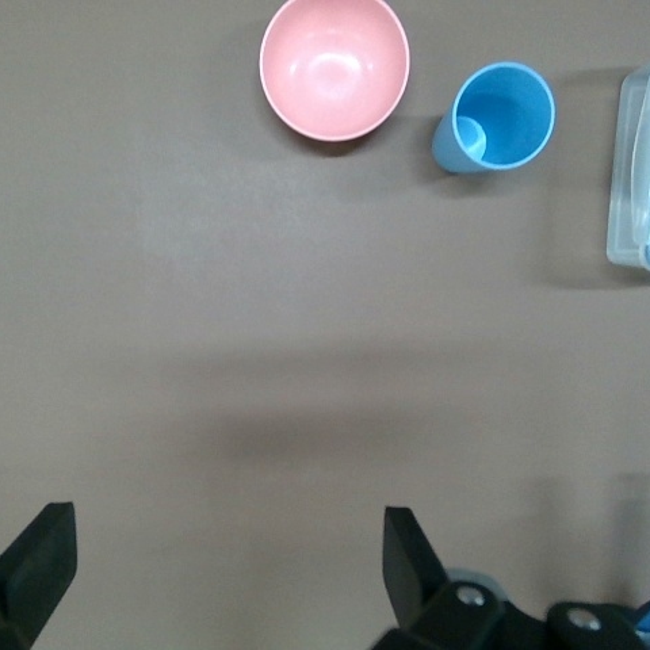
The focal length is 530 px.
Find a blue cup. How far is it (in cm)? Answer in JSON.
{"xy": [499, 122], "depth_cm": 49.3}
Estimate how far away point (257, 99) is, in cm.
52.9
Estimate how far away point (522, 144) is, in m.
0.46
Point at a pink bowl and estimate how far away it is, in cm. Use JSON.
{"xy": [333, 54], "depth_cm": 50.6}
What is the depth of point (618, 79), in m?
0.52
